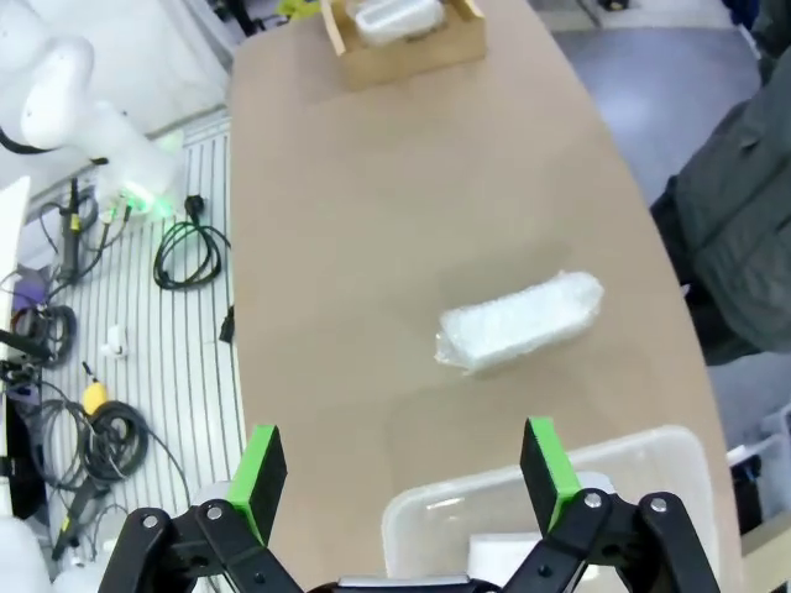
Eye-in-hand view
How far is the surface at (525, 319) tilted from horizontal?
3 degrees
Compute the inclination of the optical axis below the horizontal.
69 degrees
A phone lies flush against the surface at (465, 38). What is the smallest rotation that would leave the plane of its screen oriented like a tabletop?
89 degrees
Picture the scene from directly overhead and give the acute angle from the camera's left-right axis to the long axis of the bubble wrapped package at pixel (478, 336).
16 degrees
